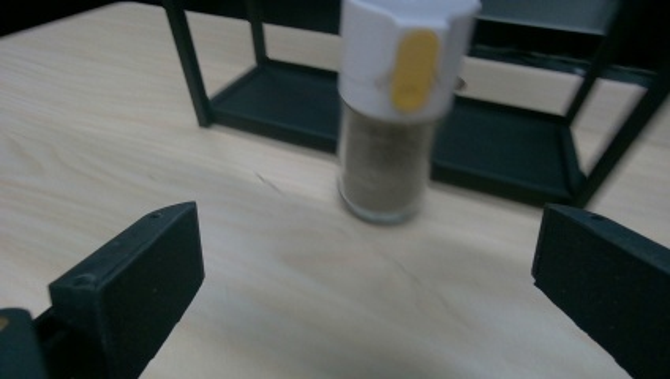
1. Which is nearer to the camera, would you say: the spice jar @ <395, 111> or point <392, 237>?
That's the spice jar @ <395, 111>.
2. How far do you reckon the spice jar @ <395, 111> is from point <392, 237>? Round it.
Roughly 8 cm in a straight line.
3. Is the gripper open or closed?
The gripper is open, with its two jaws spread wide apart.
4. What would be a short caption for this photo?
Seasoning jar between gripper jaws
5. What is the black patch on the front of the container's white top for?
The patch on the white top is yellow, not black, and the photo doesn't show what it is for.
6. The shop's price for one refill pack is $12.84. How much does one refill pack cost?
One refill pack costs $12.84.
